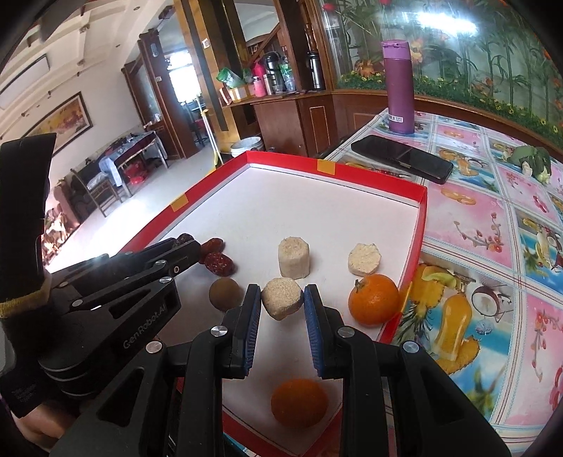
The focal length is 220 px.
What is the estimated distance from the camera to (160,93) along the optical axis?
2.472 meters

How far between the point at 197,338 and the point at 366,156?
1.122 ft

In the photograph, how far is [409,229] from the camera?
0.610 feet

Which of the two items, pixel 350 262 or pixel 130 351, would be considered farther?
pixel 350 262

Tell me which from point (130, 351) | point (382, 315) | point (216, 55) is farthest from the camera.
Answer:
point (216, 55)

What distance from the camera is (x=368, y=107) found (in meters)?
1.093

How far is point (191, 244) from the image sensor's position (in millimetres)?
155

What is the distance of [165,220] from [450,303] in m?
0.309

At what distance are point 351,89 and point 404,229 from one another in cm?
134.4

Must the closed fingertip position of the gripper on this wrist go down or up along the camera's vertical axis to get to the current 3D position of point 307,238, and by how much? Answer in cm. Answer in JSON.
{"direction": "up", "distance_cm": 3.3}

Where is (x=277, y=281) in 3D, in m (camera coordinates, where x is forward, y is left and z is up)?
(0.124, 0.001, -0.027)

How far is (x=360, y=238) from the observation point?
7.45 inches

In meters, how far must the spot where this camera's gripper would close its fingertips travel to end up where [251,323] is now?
0.044

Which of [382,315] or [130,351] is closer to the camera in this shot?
[130,351]

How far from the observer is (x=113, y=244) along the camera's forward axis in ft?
6.064

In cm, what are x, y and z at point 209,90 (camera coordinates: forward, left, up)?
(170.0, 69.0, 141.3)

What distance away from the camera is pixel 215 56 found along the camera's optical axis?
137.2cm

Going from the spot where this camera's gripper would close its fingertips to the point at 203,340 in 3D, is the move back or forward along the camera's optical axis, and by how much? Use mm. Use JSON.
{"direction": "back", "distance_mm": 58}

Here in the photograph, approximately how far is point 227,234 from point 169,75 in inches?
149.21

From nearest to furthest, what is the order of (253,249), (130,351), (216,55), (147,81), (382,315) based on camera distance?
(130,351) < (382,315) < (253,249) < (216,55) < (147,81)

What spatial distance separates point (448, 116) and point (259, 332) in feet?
4.375

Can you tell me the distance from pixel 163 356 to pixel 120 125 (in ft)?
16.834

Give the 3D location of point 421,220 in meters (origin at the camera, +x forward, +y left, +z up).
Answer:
(0.167, -0.129, 0.013)

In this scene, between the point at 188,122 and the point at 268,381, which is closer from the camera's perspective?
the point at 268,381

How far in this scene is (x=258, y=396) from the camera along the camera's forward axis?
110mm

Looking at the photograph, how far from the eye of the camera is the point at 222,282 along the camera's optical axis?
0.515 ft

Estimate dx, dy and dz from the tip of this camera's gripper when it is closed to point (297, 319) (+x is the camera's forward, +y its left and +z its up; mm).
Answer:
(17, -11, -24)
